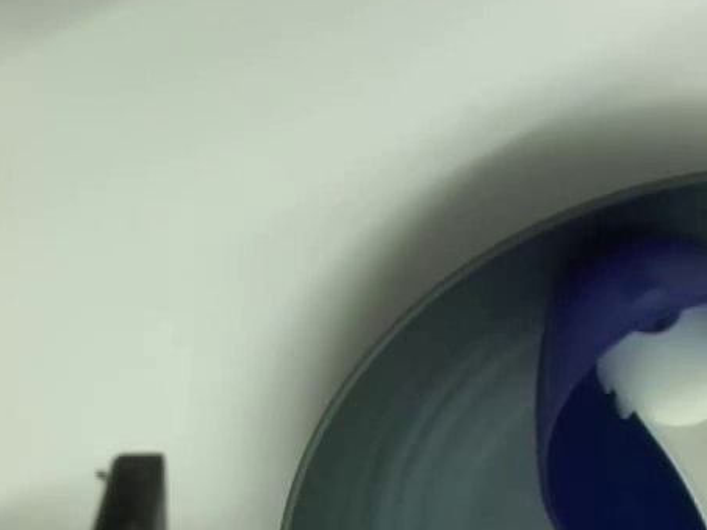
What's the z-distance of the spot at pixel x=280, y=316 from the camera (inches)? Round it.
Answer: Approx. 13 in
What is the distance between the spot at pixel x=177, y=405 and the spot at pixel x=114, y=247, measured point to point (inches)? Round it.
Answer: Approx. 2 in
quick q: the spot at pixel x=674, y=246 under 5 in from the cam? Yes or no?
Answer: No
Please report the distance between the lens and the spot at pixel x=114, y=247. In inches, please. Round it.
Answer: Approx. 13 in
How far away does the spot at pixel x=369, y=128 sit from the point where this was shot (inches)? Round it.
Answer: Approx. 13 in
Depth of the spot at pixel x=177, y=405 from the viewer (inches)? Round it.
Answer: Approx. 14 in
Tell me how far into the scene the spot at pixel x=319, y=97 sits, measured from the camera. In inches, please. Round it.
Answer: Approx. 13 in
